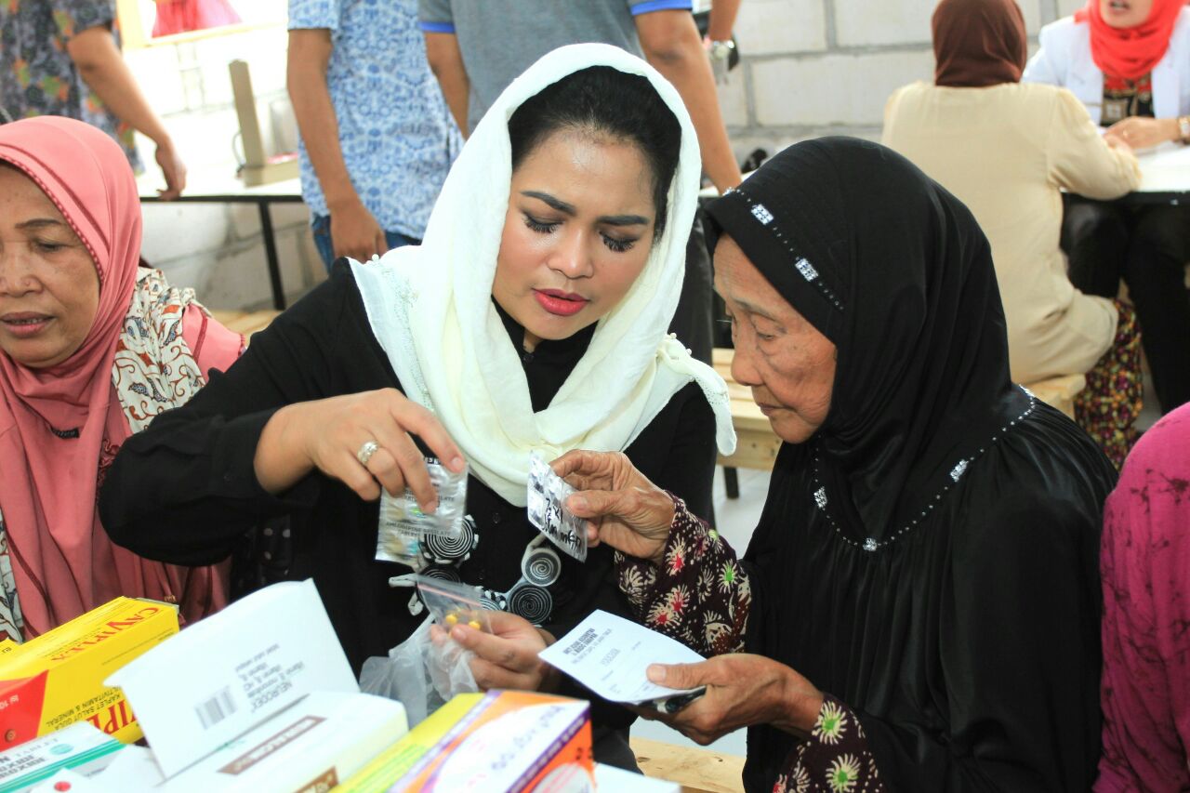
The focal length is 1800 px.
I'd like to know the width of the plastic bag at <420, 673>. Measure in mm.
84mm
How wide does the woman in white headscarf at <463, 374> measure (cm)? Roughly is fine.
41cm
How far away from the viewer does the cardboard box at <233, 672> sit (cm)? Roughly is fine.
114cm
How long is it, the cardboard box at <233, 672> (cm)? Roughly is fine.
14cm
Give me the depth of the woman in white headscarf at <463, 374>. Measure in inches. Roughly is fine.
67in
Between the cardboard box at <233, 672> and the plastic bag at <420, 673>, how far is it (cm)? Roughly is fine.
23cm
